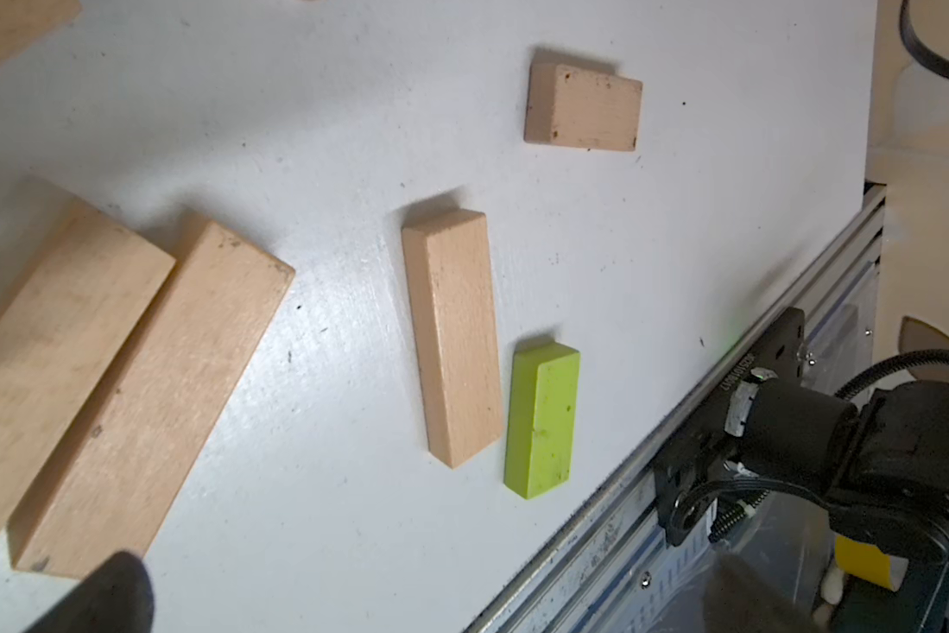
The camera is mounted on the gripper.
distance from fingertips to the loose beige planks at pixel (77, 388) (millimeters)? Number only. 92
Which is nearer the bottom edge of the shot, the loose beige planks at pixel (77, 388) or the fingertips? the fingertips
